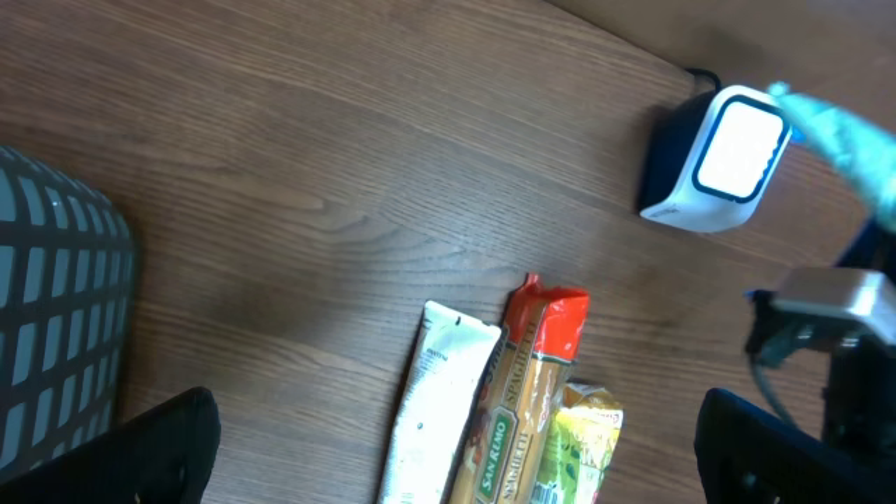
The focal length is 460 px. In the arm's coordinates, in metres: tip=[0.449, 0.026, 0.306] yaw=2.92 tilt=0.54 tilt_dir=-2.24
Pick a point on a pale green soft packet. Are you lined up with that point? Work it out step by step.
Pale green soft packet: at (847, 140)
Where the gripper would land: (358, 298)
Offset right in the picture ≈ 0.285 m
Offset up in the picture ≈ 0.111 m
Picture right, in the arm's axes = (cos(yaw), sin(yaw)) = (cos(2.92), sin(2.92)) = (-0.976, 0.220)
Picture up, in the arm's axes = (-sin(yaw), cos(yaw)) = (-0.220, -0.976)
Move = offset right × picture right + offset up × picture up = 0.285 × (-0.976, 0.220) + 0.111 × (-0.220, -0.976) = (-0.303, -0.046) m
New position = tip + move = (0.449, 0.026) + (-0.303, -0.046) = (0.146, -0.020) m
Length of the move = √((-0.303)² + (-0.046)²) = 0.306 m
Lined up (within 0.02 m)? 0.306 ≥ 0.02, so no
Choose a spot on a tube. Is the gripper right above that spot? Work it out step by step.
Tube: at (455, 338)
Where the gripper would land: (358, 298)
Offset right in the picture ≈ 0.077 m
Offset up in the picture ≈ -0.030 m
Picture right, in the arm's axes = (cos(yaw), sin(yaw)) = (cos(2.92), sin(2.92)) = (-0.976, 0.220)
Picture up, in the arm's axes = (-sin(yaw), cos(yaw)) = (-0.220, -0.976)
Move = offset right × picture right + offset up × picture up = 0.077 × (-0.976, 0.220) + (-0.030) × (-0.220, -0.976) = (-0.069, 0.046) m
New position = tip + move = (0.449, 0.026) + (-0.069, 0.046) = (0.380, 0.072) m
Length of the move = √((-0.069)² + 0.046²) = 0.083 m
Lined up (within 0.02 m)? 0.083 ≥ 0.02, so no
